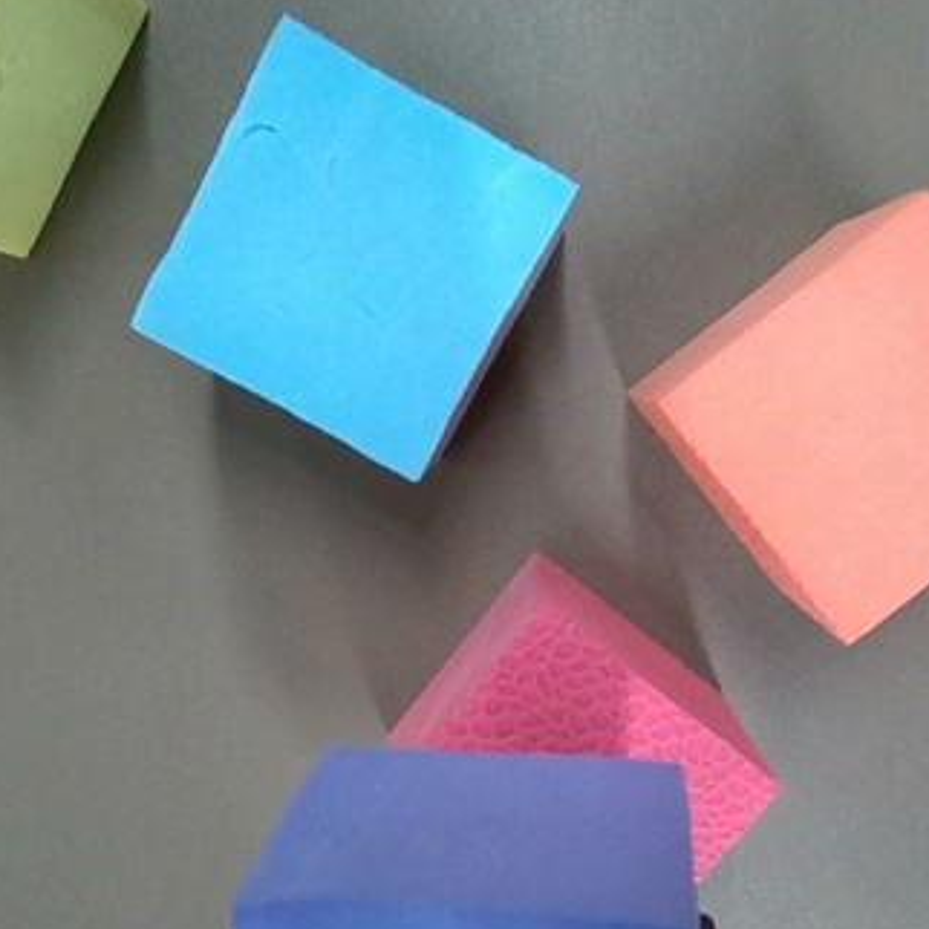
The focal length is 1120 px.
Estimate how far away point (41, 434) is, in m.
0.261
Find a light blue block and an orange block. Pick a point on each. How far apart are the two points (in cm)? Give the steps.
Light blue block: at (347, 272), depth ≈ 20.0 cm
Orange block: at (872, 411), depth ≈ 20.6 cm
Gap in the image plane ≈ 9.8 cm
Depth gap = 20.6 - 20.0 = 0.6 cm
Straight-line distance = √(gap in the image plane² + depth gap²) = √(9.8² + 0.6²) = 9.8 cm
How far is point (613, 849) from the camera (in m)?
0.149
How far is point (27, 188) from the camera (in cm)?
23.7
